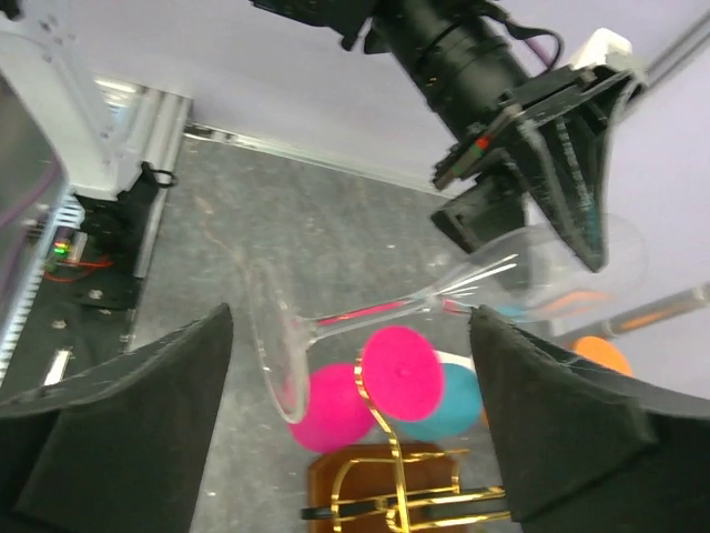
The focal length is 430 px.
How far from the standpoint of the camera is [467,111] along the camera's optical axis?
0.257m

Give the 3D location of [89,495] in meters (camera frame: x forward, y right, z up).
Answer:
(0.070, -0.043, -0.037)

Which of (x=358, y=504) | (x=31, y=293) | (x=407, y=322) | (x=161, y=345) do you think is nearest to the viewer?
(x=161, y=345)

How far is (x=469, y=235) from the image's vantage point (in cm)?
27.6

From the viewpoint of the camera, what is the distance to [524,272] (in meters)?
0.244

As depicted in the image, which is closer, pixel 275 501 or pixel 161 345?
pixel 161 345

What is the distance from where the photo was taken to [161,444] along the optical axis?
0.094 metres

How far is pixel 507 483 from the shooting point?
11.4 centimetres

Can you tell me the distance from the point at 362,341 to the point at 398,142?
0.422m

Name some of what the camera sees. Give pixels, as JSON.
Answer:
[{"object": "stem", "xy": [383, 311]}]

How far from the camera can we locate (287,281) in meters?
0.661

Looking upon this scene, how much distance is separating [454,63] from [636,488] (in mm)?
246

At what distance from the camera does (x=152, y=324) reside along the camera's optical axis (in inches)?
22.06

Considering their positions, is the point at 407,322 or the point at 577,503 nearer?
the point at 577,503

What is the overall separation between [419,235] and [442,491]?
16.84 inches

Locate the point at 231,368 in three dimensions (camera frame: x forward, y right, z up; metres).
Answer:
(0.569, -0.163, -0.132)

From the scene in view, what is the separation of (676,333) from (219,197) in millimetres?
709

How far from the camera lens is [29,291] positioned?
0.524m
